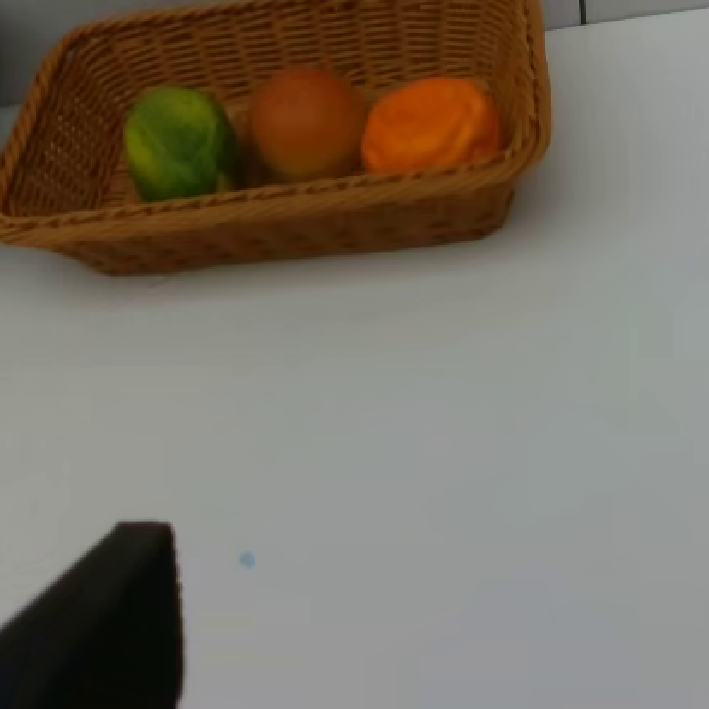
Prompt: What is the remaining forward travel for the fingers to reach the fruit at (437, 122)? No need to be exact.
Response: Roughly 16 in ahead of the tips.

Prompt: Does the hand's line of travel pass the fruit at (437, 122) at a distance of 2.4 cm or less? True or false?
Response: False.

